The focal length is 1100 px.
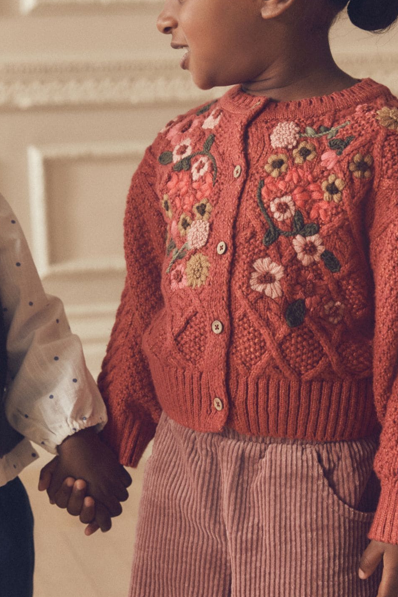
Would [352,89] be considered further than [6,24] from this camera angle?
No

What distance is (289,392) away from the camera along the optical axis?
89 centimetres

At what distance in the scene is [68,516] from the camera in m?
2.27

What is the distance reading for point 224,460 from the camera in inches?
36.4

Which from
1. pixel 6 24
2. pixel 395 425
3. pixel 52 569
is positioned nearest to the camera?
pixel 395 425

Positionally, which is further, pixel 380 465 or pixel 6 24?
pixel 6 24

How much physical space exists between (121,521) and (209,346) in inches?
54.9

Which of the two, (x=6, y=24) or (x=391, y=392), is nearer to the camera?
(x=391, y=392)

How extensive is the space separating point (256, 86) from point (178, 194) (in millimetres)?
112

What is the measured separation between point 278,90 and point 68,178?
173 centimetres

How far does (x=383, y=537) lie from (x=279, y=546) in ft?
0.29

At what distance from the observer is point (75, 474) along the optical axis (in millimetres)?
1007

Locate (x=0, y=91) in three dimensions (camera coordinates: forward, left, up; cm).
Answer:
(253, 46, 47)

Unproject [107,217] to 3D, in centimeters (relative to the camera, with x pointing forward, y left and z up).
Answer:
(263, 22, 19)

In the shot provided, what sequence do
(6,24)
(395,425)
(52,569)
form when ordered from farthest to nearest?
(6,24)
(52,569)
(395,425)

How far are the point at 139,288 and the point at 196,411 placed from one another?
6.2 inches

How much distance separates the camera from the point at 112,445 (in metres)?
1.06

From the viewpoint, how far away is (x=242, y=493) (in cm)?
91

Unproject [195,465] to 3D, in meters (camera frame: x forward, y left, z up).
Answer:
(0.95, 0.00, -0.14)

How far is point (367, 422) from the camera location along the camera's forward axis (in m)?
0.92

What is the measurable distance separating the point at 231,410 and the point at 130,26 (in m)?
1.84

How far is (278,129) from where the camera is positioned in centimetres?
89

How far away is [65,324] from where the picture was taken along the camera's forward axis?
103cm
